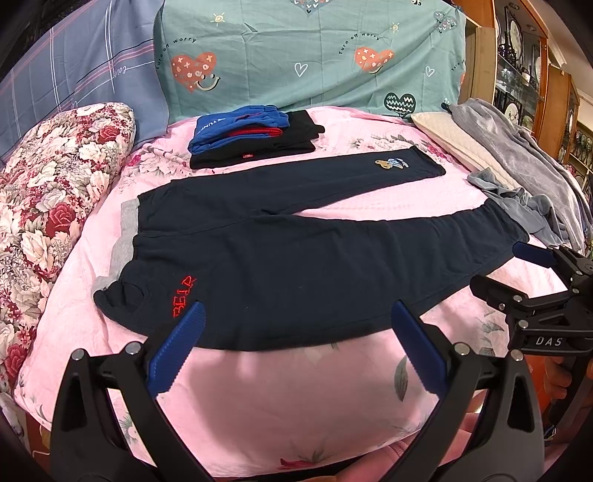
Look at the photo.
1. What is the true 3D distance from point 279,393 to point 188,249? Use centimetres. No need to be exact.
~20 cm
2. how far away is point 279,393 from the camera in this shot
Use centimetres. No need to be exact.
~14 cm
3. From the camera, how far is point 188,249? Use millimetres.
~261 mm
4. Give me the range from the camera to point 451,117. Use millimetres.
~591 mm
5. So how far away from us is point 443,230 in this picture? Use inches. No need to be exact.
~11 in
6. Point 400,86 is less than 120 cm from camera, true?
yes
